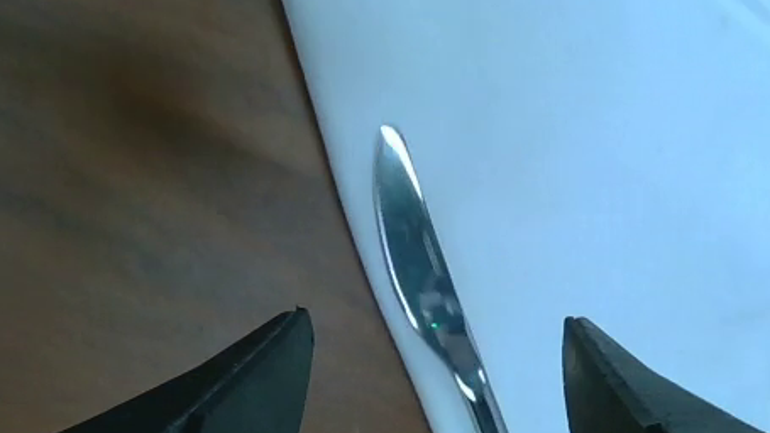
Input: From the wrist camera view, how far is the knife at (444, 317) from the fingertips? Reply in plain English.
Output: I'd put it at 11.2 centimeters.
